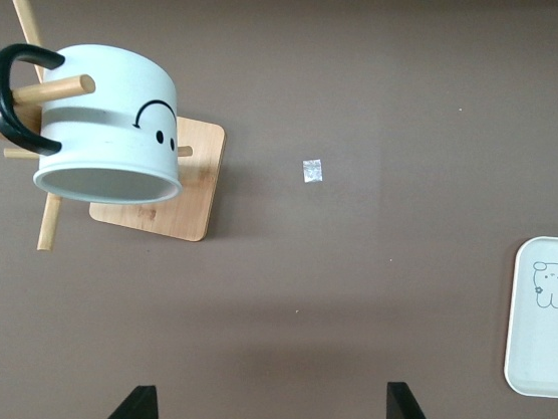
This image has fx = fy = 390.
Q1. If an object sitting exactly at the photo's centre swapped places with the cup, which way would the cup move, left or right?
A1. right

Q2. Facing the lens head-on, would the cup be off to your left or right?
A2. right

